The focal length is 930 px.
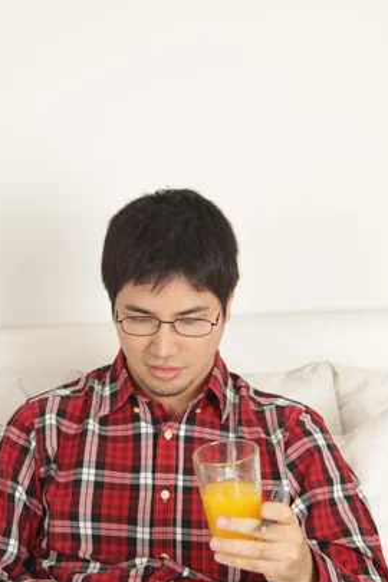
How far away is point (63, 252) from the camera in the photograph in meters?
2.38

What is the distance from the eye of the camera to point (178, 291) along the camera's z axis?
1722 millimetres

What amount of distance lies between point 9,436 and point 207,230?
1.82 ft

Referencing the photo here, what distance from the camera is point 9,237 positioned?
2371mm

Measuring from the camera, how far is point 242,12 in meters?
2.37

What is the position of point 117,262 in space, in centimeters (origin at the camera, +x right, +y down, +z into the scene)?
(-15, -5, 178)

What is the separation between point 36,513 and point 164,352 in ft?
1.35

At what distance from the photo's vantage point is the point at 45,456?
5.91ft

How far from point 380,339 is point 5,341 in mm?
907

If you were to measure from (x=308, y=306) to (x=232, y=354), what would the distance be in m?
0.30

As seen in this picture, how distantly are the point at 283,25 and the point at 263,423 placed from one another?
1099 mm

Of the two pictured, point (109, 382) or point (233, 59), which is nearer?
point (109, 382)

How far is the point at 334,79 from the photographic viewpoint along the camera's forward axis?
2401 mm

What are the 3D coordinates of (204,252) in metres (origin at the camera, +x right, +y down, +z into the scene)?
(0.02, -0.07, 1.76)

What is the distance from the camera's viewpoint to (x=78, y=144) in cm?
236

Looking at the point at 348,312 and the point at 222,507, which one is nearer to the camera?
the point at 222,507

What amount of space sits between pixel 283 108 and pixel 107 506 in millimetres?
1152

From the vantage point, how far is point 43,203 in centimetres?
236

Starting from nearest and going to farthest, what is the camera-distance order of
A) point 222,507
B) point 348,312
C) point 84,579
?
point 222,507, point 84,579, point 348,312

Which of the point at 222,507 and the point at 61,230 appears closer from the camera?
the point at 222,507

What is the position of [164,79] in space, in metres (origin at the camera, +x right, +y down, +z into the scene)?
(-0.07, -0.53, 2.37)

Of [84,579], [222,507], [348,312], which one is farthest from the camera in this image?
[348,312]

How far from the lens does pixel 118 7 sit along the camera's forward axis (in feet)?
7.71
